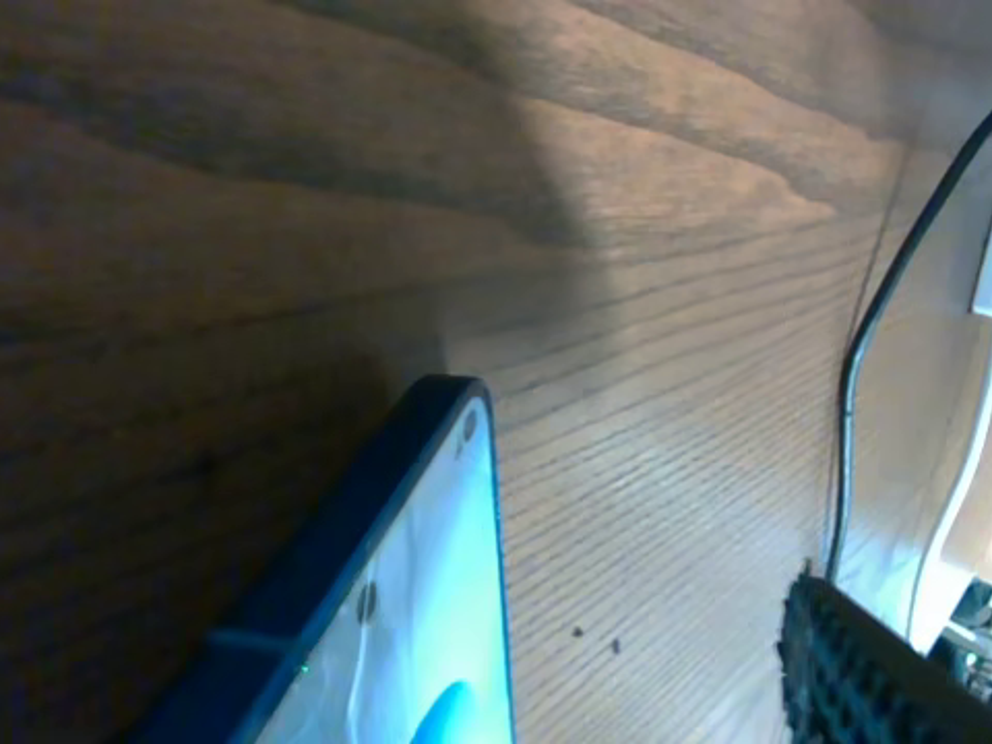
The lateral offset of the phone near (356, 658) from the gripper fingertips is 2.1 cm to the left.
